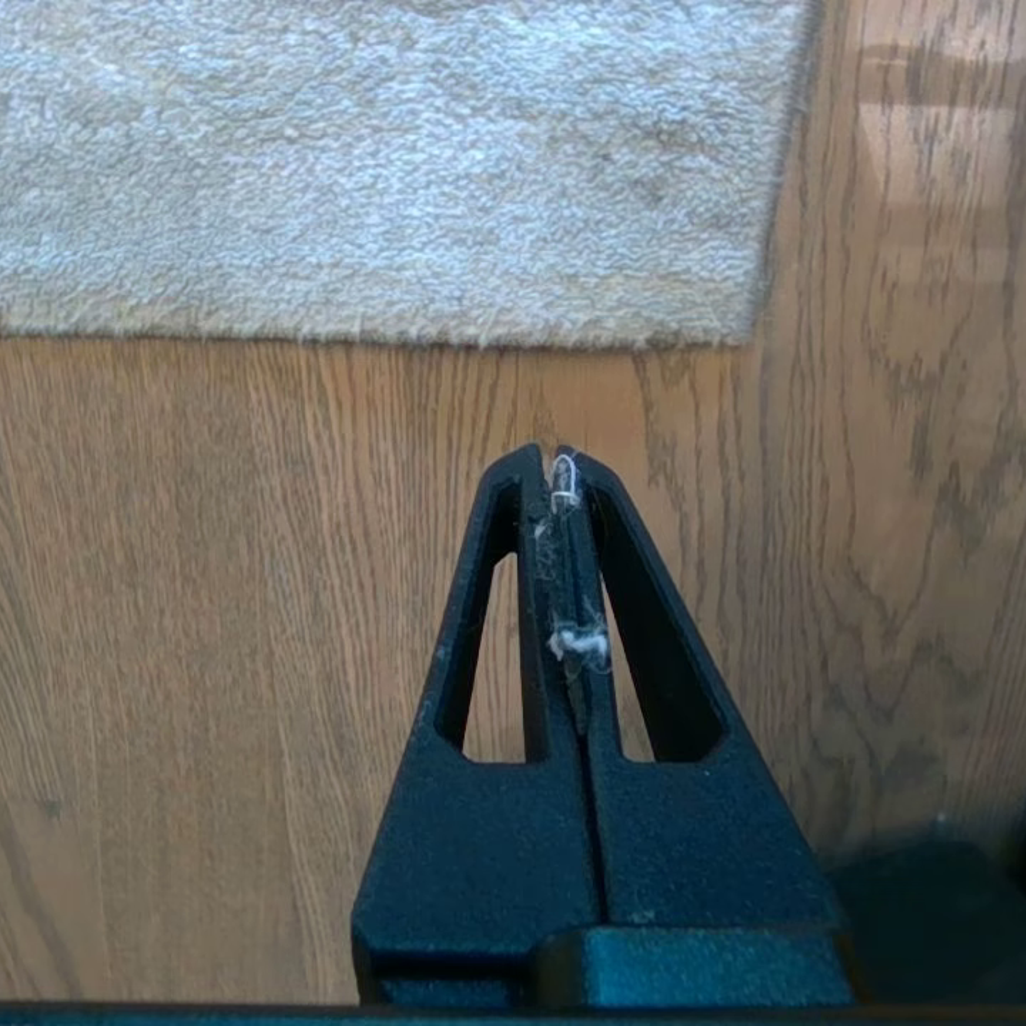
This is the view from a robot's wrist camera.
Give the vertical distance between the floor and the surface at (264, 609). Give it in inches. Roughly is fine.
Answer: 0 inches
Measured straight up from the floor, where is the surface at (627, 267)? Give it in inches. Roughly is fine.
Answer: 1 inch
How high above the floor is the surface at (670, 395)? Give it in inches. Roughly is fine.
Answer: 0 inches
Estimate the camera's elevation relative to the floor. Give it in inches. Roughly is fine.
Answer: 17 inches
